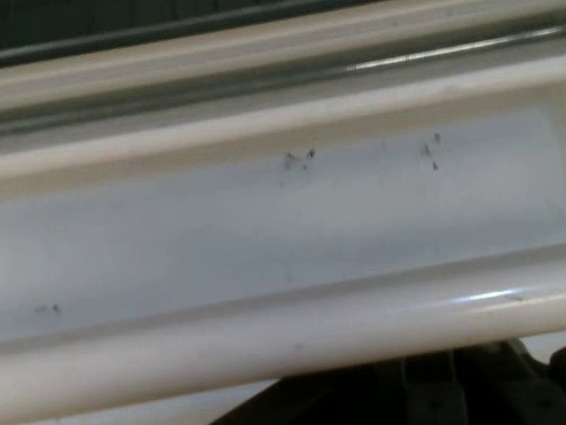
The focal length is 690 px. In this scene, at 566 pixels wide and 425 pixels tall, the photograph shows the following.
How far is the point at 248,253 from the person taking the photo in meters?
0.354

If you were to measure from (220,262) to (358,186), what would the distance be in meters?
0.083

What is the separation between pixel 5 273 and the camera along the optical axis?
372mm

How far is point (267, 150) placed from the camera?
39.0 centimetres

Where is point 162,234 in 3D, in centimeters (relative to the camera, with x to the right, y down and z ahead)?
(-6.4, 1.2, 37.0)

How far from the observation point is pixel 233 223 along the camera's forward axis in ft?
1.202

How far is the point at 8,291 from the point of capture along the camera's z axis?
36.5 cm

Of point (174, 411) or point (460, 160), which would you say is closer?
point (174, 411)

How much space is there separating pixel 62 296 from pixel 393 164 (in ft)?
0.607

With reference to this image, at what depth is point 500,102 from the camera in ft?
1.262

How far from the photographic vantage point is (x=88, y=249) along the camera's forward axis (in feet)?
1.221

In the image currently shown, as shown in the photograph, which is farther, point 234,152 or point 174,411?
point 234,152

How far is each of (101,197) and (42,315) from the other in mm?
73

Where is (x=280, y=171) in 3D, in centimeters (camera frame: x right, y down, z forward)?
(-0.2, -2.3, 38.1)

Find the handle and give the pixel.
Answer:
(306, 328)

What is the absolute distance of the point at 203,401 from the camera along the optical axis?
1.022ft

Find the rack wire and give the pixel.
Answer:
(284, 1)

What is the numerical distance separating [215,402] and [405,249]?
0.116m
